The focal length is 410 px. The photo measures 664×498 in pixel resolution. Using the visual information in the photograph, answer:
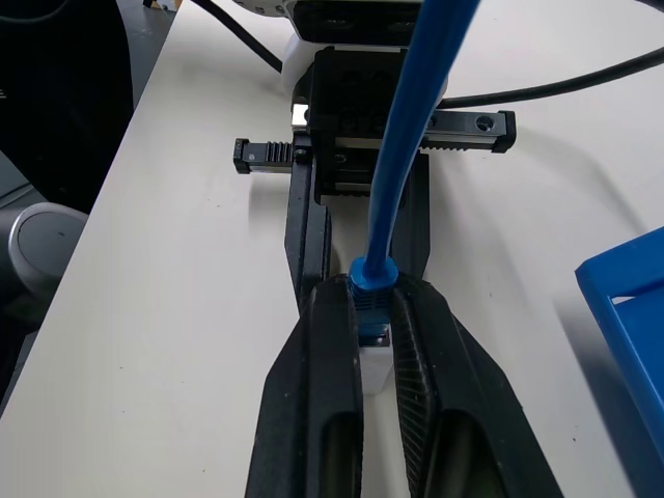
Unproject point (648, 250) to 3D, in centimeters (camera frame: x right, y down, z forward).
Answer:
(9.0, 0.1, 11.3)

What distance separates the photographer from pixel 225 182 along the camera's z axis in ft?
0.611

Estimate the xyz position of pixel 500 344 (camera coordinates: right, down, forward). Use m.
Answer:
(0.062, 0.035, 0.146)

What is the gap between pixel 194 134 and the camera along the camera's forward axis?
0.205 meters

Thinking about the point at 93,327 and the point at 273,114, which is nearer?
the point at 93,327

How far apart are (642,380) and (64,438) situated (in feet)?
0.555

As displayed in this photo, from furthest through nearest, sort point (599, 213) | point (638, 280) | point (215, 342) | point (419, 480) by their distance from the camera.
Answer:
1. point (599, 213)
2. point (215, 342)
3. point (638, 280)
4. point (419, 480)

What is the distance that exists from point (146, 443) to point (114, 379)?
0.026 meters

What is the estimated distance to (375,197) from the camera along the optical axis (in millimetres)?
71

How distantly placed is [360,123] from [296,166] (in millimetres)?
29

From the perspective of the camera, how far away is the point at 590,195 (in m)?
0.189

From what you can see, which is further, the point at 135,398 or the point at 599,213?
the point at 599,213

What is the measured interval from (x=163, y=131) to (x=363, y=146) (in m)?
0.122

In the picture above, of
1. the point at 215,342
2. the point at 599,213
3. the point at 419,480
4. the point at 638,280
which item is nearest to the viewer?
the point at 419,480

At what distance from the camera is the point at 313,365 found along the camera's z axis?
6.6cm

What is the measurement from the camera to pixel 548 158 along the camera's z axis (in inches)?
7.92

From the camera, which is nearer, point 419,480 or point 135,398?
point 419,480

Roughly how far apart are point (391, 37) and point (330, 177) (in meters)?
0.056

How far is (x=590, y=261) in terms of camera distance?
12.4cm

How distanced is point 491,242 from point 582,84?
10.0 cm

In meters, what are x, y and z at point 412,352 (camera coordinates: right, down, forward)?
(0.015, 0.018, 0.071)

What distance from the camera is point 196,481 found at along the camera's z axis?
0.120 metres

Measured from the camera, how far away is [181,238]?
0.556 ft
